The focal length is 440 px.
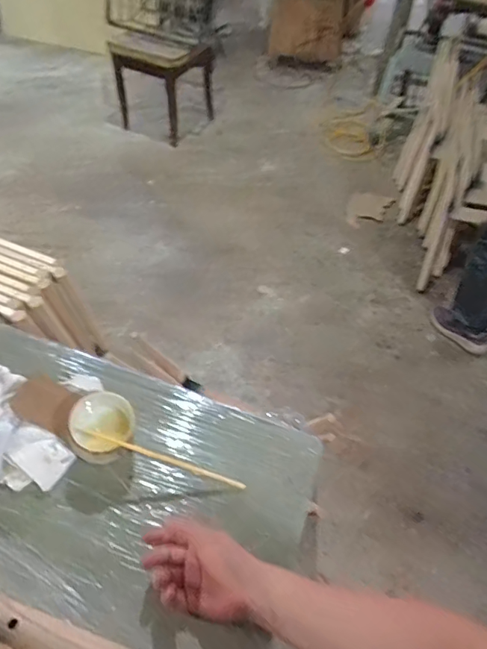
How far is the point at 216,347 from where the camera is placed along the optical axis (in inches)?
66.50

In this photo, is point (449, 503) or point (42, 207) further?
point (42, 207)

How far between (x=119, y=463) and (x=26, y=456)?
11.5 cm

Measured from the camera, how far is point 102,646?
0.438 metres

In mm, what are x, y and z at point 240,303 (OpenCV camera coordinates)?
(-11, -85, 1833)

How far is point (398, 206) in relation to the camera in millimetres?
2277

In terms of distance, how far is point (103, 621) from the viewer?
0.470 metres

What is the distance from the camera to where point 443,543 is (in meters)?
1.313

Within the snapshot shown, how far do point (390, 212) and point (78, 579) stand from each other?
2.160 m

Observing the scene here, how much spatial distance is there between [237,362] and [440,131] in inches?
50.59

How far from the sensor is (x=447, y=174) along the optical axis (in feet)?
6.108

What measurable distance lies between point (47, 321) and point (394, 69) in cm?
228.4

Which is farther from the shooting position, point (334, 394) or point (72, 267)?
point (72, 267)

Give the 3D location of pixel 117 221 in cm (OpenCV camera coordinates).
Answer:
(-57.9, -47.6, 203.7)

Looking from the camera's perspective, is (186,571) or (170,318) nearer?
(186,571)

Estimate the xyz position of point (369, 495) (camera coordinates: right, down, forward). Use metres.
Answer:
(0.394, 0.536, 1.385)

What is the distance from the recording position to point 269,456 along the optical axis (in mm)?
593

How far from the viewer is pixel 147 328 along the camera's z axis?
178.8cm

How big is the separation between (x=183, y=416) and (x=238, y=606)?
0.252 metres

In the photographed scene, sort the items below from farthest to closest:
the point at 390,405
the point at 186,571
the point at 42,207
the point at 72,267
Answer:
1. the point at 42,207
2. the point at 72,267
3. the point at 390,405
4. the point at 186,571

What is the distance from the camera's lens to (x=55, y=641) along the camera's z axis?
0.433 metres

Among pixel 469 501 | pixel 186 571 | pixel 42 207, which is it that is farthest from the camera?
pixel 42 207

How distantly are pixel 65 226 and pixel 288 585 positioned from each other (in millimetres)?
1889
